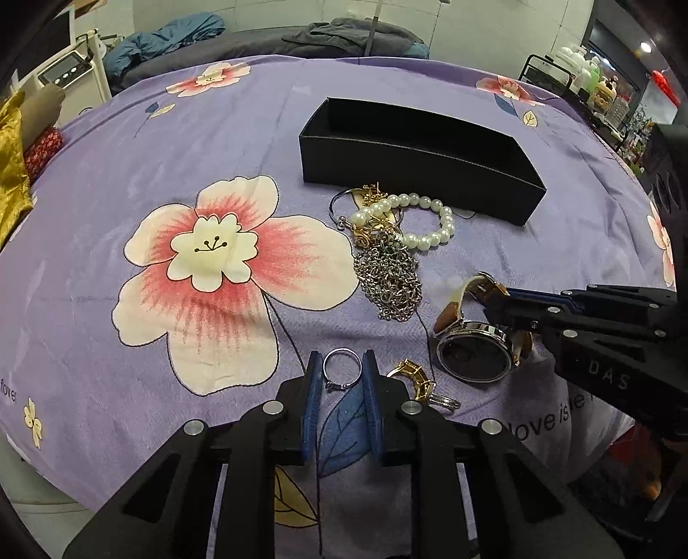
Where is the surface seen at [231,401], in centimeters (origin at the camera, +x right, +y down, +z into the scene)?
(-5.4, 5.4, 11.1)

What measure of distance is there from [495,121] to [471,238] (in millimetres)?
292

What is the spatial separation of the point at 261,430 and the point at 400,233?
0.497ft

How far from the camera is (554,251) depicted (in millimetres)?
173

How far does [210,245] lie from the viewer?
15.3 cm

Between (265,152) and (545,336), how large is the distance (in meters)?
0.254

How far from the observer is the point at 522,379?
0.407 ft

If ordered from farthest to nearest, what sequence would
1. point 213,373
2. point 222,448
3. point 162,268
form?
point 162,268
point 213,373
point 222,448

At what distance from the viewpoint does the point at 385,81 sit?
33.8 cm

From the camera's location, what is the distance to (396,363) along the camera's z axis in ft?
0.427

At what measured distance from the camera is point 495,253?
16.9 centimetres

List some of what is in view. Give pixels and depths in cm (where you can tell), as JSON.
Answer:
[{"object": "gold ring", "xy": [414, 375]}, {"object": "black open box", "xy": [419, 170], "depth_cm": 17.3}, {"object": "pearl bracelet", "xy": [424, 224]}, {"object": "silver ring", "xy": [342, 369]}]

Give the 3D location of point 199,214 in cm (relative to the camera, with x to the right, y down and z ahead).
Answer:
(-10.5, -5.5, 16.7)

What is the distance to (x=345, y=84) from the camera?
0.323 m

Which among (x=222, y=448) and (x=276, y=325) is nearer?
(x=222, y=448)

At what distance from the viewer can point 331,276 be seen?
15.1 centimetres

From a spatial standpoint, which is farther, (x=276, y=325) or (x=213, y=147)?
(x=213, y=147)

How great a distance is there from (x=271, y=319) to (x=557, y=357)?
5.42 inches
